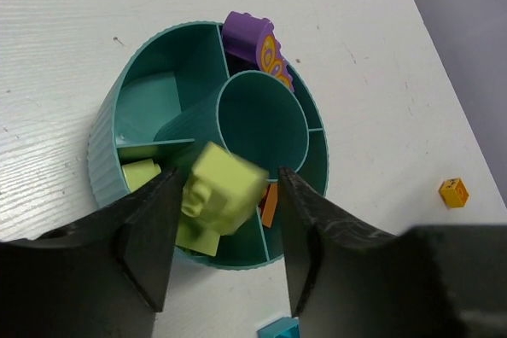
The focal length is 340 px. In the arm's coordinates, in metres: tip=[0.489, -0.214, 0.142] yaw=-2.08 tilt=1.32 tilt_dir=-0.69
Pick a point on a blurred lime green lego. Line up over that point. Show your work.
Blurred lime green lego: at (218, 195)
Going straight down, the gripper lands at: (229, 174)
Gap right in the image ≈ -0.004 m
Gap up in the image ≈ -0.010 m
Image right, in the arm's axes = (cos(yaw), sin(yaw)) = (cos(-2.08), sin(-2.08)) = (-0.487, -0.873)
Image up, in the arm's axes = (-sin(yaw), cos(yaw)) = (0.873, -0.487)
Move = gap right · image right + gap up · image up = -0.004 · (-0.487, -0.873) + (-0.010) · (0.873, -0.487) = (-0.007, 0.008) m
Target = tip + move = (0.489, -0.214) + (-0.007, 0.008) = (0.482, -0.206) m
Distance to move = √((-0.007)² + 0.008²) = 0.011 m
Already lined up (within 0.02 m)? 0.011 < 0.02, so yes
